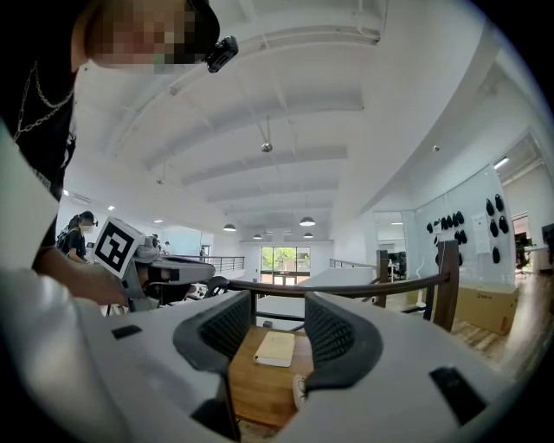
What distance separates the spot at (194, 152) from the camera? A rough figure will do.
279 cm.
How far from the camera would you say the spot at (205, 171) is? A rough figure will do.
368 cm.
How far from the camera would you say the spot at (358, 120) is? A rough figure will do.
178 cm.
